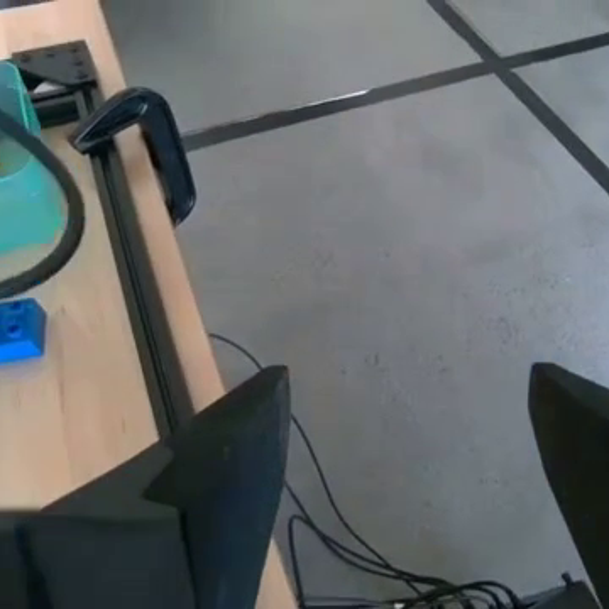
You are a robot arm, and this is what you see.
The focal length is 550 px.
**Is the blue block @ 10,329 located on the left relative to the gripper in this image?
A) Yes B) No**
A

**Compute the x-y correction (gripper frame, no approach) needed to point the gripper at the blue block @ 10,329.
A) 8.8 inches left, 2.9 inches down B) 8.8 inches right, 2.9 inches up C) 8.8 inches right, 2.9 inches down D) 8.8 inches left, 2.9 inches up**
A

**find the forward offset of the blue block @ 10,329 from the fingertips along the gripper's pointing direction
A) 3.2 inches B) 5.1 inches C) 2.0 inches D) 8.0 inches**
D

